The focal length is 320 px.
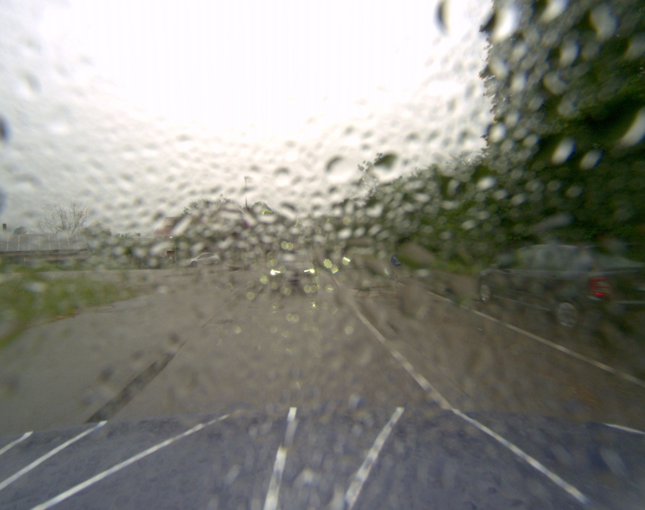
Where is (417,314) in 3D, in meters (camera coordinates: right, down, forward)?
(2.18, 1.40, 7.72)

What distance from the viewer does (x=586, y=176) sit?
13.2 metres

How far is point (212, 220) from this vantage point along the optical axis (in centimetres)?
4351

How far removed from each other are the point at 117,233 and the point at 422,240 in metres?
30.4

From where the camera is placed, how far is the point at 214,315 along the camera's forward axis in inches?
312

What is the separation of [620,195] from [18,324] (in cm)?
1649

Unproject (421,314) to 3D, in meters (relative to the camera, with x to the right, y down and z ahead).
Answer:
(2.29, 1.38, 7.72)

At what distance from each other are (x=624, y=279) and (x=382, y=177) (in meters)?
41.5

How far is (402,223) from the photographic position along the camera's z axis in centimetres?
2601

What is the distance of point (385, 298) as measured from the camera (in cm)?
962

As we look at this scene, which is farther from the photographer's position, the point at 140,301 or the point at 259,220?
the point at 259,220

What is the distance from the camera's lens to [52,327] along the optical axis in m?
6.23

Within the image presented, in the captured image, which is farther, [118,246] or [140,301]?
[118,246]

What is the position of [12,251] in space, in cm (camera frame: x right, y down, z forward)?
(-3049, -33, 2838)

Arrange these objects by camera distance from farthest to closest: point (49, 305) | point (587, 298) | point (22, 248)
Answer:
point (22, 248) → point (49, 305) → point (587, 298)

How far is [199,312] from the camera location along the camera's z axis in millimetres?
8257

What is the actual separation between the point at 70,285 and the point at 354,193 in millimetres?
40014

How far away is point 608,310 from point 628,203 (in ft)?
27.9

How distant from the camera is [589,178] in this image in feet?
43.2

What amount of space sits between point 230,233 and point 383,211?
19.8 meters

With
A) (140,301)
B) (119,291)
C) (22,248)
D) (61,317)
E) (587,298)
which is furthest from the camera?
(22,248)

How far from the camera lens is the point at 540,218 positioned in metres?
12.9
